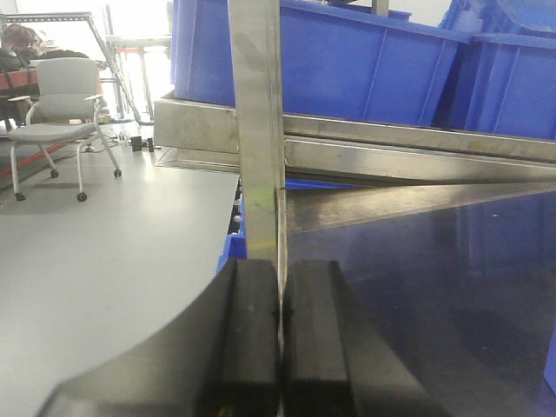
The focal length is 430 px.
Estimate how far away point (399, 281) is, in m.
0.38
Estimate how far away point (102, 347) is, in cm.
132.6
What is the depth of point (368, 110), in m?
0.71
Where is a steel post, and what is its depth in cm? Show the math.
Position in the image: (259, 130)
Opposite edges: (240, 162), (284, 160)
Apparent size = √((284 - 240)² + (162 - 160)²) = 44 px
Actual size ≈ 6.0 cm
Distance = focal length × actual size / apparent size = 430 × 6.0 / 44 = 58.6 cm
